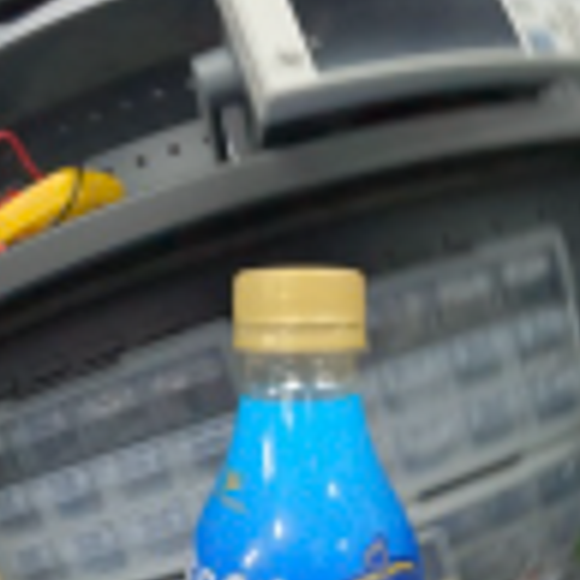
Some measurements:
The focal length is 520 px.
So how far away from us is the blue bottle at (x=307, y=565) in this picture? 3.2in
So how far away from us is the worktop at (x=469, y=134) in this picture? 10.0in
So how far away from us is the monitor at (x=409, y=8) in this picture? 8.7in
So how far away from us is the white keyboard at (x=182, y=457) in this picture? 14.8in
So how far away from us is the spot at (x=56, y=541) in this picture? 14.4in
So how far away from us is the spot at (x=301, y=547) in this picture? 3.3in
